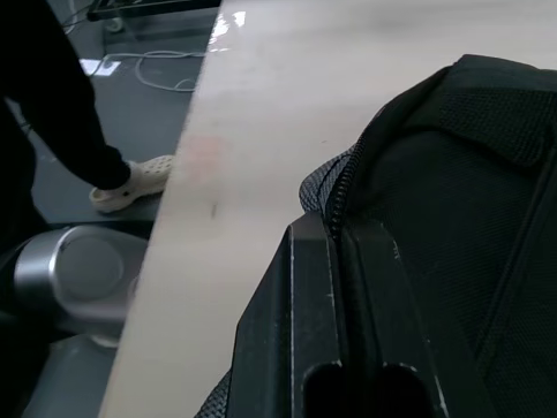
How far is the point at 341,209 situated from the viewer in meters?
0.090

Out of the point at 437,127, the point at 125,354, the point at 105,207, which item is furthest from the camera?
the point at 105,207

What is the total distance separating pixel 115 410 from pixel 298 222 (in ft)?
0.551

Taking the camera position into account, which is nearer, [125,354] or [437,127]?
[437,127]

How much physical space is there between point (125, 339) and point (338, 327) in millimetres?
191

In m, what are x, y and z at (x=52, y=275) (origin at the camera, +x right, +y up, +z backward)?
(-0.193, -0.057, -0.392)

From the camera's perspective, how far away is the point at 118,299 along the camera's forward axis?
415 mm

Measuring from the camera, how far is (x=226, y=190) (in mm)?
265

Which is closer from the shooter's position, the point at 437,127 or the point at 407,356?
the point at 407,356

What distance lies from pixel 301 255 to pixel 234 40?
1.045 feet

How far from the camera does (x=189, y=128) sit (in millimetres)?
309

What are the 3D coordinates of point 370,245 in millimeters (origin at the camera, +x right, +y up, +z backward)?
(15, -6, -76)

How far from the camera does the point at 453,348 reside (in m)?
0.061

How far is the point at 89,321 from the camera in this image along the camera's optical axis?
0.406 m

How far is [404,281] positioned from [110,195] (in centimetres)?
123.3

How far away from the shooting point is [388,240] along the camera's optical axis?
0.077m

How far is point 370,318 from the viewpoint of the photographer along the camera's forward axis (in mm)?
63

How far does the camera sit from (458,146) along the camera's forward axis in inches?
5.33

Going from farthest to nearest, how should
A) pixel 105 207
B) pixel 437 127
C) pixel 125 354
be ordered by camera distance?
1. pixel 105 207
2. pixel 125 354
3. pixel 437 127

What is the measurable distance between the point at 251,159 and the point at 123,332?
11.9 cm

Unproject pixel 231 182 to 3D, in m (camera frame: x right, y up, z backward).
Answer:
(-0.028, 0.016, -0.268)

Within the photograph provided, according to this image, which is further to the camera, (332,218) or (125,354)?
(125,354)
